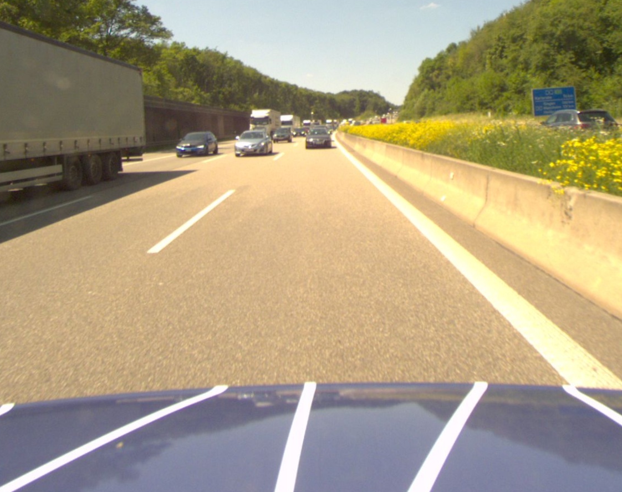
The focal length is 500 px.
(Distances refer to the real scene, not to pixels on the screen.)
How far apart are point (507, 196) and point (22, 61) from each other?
10778 mm

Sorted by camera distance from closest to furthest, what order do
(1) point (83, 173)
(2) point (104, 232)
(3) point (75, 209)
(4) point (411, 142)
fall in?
(2) point (104, 232)
(3) point (75, 209)
(4) point (411, 142)
(1) point (83, 173)

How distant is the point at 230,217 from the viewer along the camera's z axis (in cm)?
954

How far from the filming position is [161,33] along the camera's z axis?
52284 millimetres

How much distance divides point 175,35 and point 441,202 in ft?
175

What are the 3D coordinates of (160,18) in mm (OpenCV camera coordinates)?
(-17228, -25582, 53368)

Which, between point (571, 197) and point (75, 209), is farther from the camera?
point (75, 209)

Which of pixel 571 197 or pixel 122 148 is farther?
pixel 122 148

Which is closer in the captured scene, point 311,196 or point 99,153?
point 311,196

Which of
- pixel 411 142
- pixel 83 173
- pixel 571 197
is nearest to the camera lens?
pixel 571 197

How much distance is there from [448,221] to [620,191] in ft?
12.6

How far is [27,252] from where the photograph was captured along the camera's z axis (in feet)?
24.5

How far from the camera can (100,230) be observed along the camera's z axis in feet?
28.9

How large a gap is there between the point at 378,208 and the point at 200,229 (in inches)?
137

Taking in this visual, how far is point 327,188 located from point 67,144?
23.0ft

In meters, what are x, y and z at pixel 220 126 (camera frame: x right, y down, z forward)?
(-13.37, -17.67, 72.86)

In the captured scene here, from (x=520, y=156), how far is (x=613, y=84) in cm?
5871

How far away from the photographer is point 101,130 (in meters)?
15.2

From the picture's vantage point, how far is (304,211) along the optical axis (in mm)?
9953

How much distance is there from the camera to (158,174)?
748 inches

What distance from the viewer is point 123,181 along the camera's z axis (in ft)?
55.6

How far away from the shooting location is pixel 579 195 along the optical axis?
182 inches

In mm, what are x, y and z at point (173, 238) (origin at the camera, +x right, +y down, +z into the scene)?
(-2120, -150, 7925)
